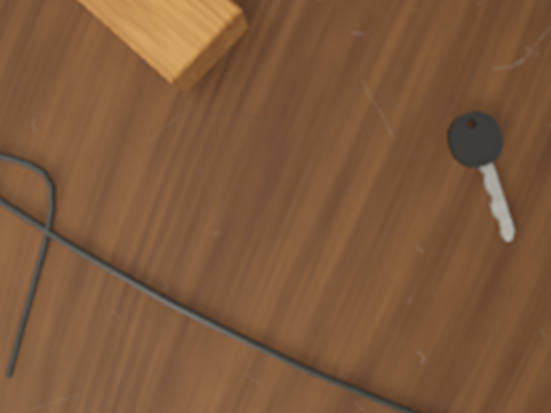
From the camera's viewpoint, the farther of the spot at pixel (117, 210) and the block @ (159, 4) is the spot at pixel (117, 210).
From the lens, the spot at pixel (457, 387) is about 9 in away.
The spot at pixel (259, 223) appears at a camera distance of 9 in.
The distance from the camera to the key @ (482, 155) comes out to 8 in.
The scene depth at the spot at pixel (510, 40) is 8 in.
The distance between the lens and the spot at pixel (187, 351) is 9 in.
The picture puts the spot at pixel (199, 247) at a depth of 9 in.
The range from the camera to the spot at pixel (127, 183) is 9 in.
